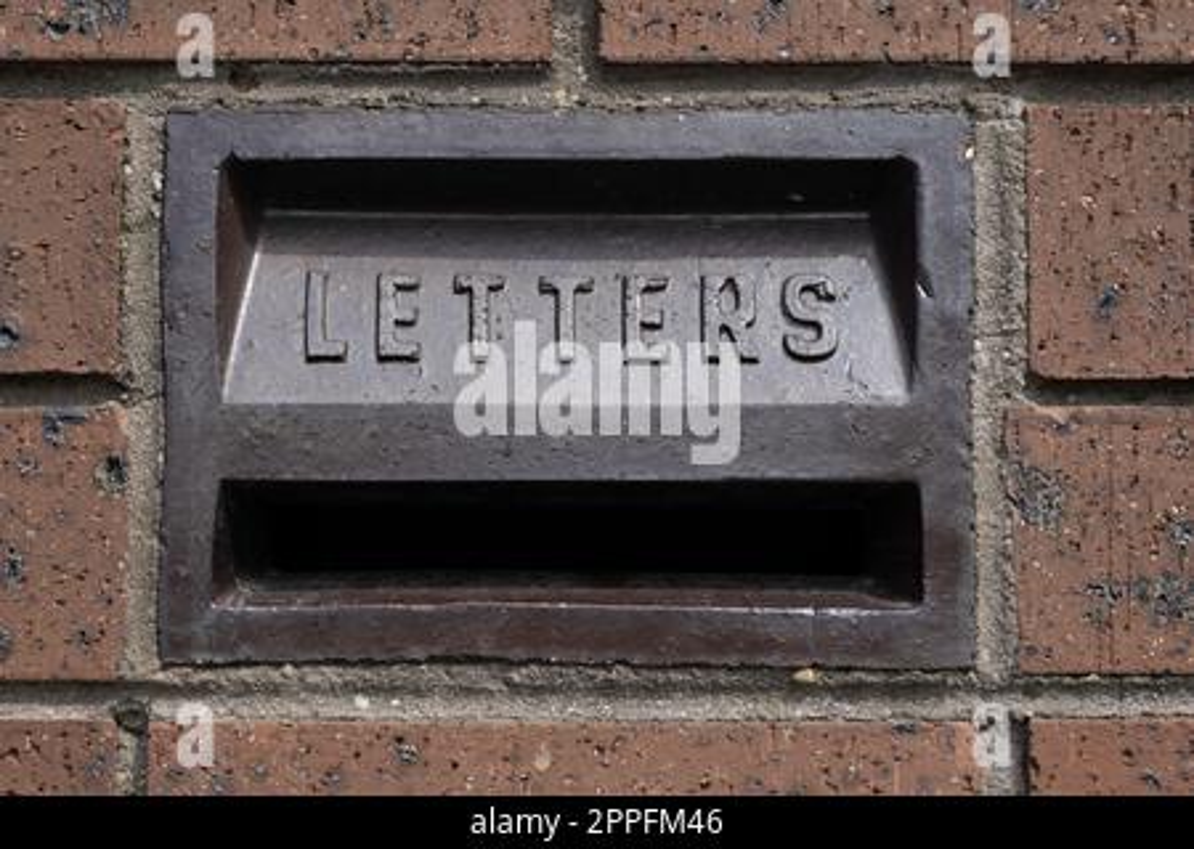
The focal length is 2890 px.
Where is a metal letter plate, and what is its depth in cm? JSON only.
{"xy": [566, 261], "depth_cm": 81.2}
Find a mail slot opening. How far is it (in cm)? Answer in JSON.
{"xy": [579, 539], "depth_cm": 81.7}
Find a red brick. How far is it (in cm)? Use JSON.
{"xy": [571, 754], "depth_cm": 80.0}
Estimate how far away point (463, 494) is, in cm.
80.5
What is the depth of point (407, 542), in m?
0.819
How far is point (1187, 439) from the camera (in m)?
0.800
